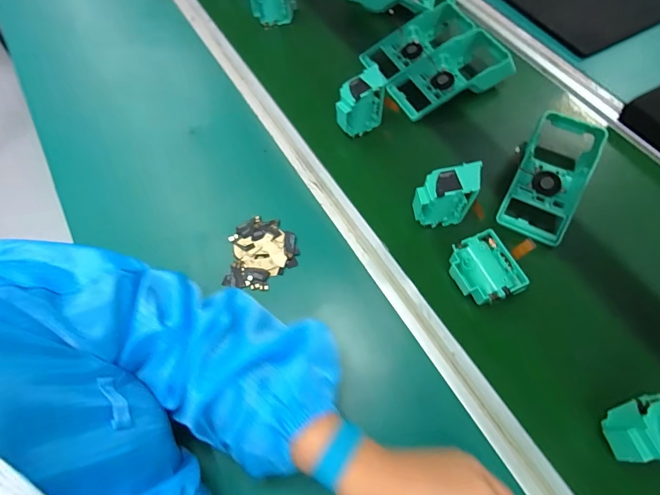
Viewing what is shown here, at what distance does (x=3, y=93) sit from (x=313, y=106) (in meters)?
1.777

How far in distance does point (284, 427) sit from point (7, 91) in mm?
2164

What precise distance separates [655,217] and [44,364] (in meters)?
0.723

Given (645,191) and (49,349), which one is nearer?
(49,349)

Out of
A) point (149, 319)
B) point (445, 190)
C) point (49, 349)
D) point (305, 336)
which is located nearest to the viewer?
point (49, 349)

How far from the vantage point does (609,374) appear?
1.280ft

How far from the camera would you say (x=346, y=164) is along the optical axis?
22.44 inches

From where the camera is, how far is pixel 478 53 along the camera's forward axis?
59.9cm

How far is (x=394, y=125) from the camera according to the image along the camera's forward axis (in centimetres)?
55.8

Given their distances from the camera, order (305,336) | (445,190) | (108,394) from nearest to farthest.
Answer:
(108,394)
(305,336)
(445,190)

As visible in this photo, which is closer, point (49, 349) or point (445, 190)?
point (49, 349)

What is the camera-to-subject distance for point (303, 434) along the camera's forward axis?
280 mm

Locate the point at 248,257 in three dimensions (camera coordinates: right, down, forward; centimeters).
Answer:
(-10.0, 1.2, 45.8)

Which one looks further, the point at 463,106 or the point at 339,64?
the point at 339,64

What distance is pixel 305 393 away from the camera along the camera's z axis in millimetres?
297

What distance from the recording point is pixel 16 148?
67.84 inches

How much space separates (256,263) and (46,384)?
0.840 feet

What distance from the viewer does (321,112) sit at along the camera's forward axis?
0.719 m

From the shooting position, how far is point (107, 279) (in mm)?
273

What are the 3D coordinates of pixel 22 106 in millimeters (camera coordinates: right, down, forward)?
(-1393, -638, 1694)

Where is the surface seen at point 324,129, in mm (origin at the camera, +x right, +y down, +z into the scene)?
(-11, -227, 716)

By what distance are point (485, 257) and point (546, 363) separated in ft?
0.458

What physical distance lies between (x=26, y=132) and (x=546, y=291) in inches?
85.88
